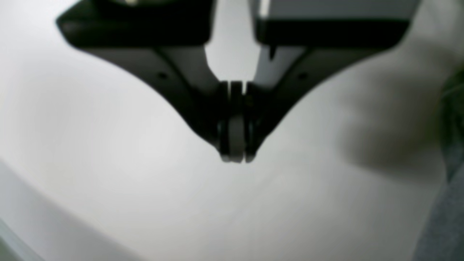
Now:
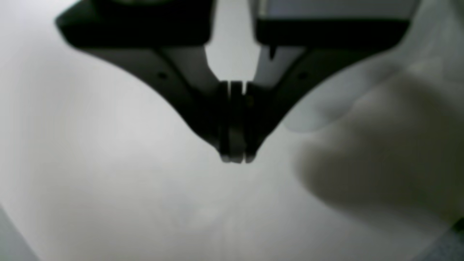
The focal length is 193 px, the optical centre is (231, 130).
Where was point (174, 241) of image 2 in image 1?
[284, 233]
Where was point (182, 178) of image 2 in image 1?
[283, 184]
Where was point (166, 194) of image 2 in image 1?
[272, 199]
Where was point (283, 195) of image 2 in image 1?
[374, 180]
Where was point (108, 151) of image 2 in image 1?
[219, 176]
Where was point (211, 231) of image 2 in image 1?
[315, 219]
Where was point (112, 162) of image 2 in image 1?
[223, 184]
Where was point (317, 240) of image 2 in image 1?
[406, 207]
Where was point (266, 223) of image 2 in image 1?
[363, 204]
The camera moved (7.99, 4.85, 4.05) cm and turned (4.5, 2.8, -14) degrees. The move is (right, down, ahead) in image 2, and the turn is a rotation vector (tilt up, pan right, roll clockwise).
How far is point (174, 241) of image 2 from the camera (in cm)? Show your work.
Same point in image 1: (284, 233)
Lens distortion: small
With the camera's turn undone = (284, 233) rotated by (-4.5, -2.8, 14) degrees = (247, 261)
Shift in x = 247 - 174 = 73 px
Pixels from centre = 247 - 231 = 16 px
Depth = (focal length * move right - pixels from centre * move ahead) / shift = (193 * 7.99 - 16 * 4.05) / 73 = (1542.07 - 64.8) / 73 = 1477.27 / 73 = 20.2 cm
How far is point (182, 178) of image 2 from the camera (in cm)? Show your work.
Same point in image 1: (283, 184)
Lens distortion: small
With the camera's turn undone = (283, 184) rotated by (-4.5, -2.8, 14) degrees = (258, 210)
Shift in x = 258 - 182 = 76 px
Pixels from centre = 258 - 231 = 27 px
Depth = (focal length * move right - pixels from centre * move ahead) / shift = (193 * 7.99 - 27 * 4.05) / 76 = (1542.07 - 109.35) / 76 = 1432.72 / 76 = 18.9 cm
